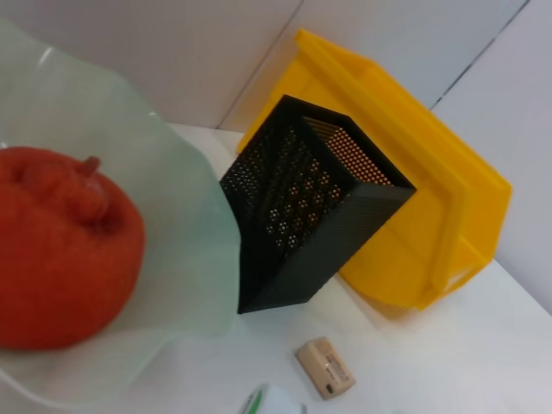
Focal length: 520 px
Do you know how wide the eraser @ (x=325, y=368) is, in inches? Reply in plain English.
The real width of the eraser @ (x=325, y=368) is roughly 0.9in.
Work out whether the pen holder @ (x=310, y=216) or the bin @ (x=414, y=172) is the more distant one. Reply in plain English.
Seen from the camera, of the pen holder @ (x=310, y=216) and the bin @ (x=414, y=172) the further one is the bin.
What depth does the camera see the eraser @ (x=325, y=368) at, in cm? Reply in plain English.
The depth of the eraser @ (x=325, y=368) is 29.8cm.
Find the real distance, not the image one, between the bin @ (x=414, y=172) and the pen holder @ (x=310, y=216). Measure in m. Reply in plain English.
distance from the bin @ (x=414, y=172) to the pen holder @ (x=310, y=216) is roughly 0.122m
